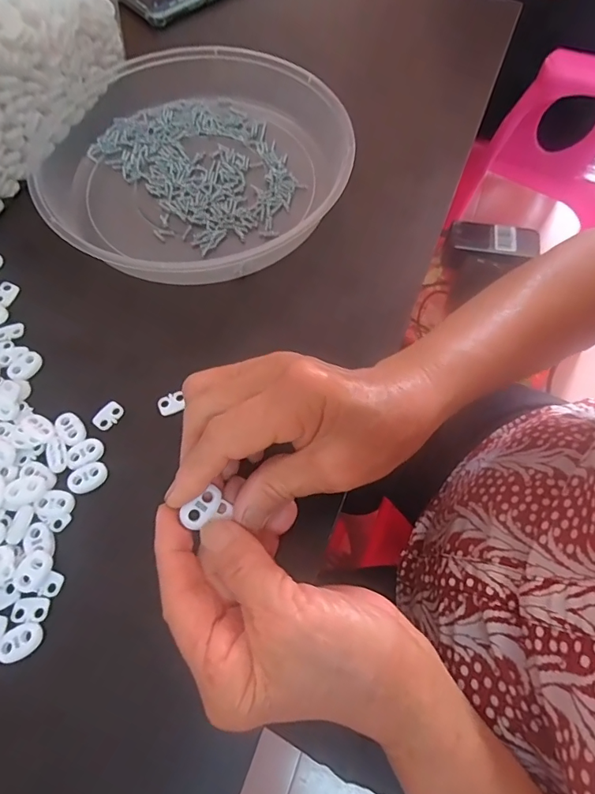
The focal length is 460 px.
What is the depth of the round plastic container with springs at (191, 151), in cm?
36.7
